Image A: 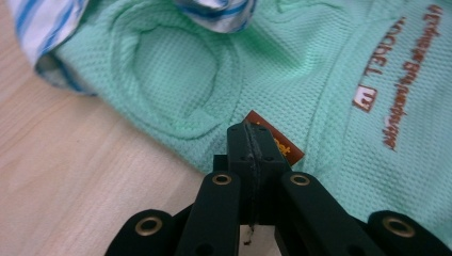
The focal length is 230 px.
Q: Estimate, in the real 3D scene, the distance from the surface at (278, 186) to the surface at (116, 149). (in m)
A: 0.084 metres
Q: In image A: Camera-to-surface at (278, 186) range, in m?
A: 0.073 metres
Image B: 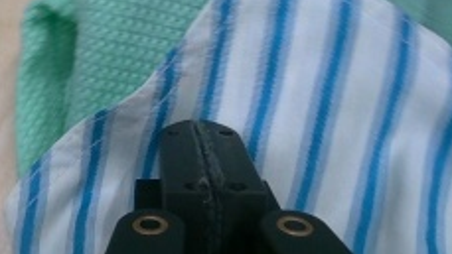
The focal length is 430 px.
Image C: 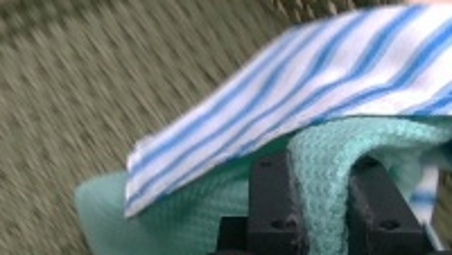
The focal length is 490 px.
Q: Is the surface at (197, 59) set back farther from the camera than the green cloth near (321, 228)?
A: yes
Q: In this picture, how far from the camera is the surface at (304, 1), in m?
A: 0.266 metres
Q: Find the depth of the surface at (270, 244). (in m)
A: 0.078 metres
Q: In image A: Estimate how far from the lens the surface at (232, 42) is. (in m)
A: 0.129 metres
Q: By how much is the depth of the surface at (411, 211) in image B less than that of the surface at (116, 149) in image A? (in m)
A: 0.027 metres
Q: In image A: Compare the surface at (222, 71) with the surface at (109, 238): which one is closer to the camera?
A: the surface at (109, 238)
